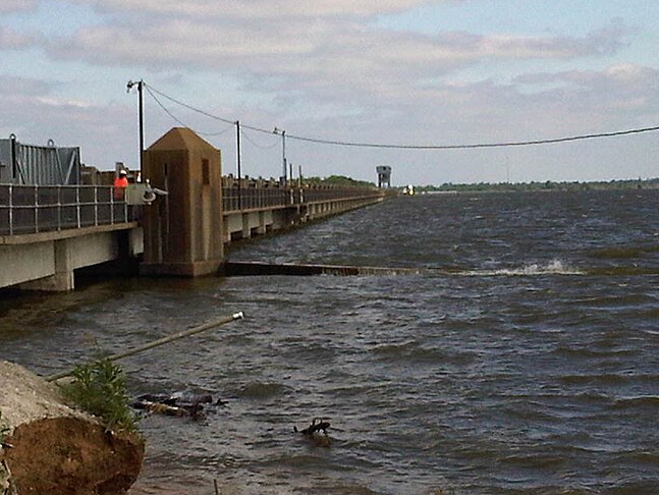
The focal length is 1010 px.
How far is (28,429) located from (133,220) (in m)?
21.2

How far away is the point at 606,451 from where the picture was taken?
34.7ft

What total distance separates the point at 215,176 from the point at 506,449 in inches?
741

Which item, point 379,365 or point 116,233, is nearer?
point 379,365

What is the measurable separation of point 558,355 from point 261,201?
35118 mm

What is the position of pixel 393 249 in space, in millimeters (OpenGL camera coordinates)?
(2928, -69, -45903)

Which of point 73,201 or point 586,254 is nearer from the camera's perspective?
point 73,201

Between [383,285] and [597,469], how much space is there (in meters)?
17.7

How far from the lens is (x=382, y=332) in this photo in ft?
61.8

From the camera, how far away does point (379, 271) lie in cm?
3038

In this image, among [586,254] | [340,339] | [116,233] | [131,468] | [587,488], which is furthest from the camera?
[586,254]

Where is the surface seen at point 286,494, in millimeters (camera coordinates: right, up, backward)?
(-380, -2194, -8973)

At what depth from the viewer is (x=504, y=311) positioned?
22.4 metres

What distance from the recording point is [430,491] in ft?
30.2

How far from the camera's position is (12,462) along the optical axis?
658cm

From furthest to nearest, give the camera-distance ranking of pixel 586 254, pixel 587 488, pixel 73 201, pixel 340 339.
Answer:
pixel 586 254 → pixel 73 201 → pixel 340 339 → pixel 587 488

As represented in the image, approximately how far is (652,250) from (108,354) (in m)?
32.3

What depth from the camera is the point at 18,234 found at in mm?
19176

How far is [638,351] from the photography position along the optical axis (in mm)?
16932

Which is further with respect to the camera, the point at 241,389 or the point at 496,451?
the point at 241,389

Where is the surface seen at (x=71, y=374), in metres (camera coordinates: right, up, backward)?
(-1.96, -0.97, -7.69)

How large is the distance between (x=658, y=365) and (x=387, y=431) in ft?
20.4

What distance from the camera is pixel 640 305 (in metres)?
23.6
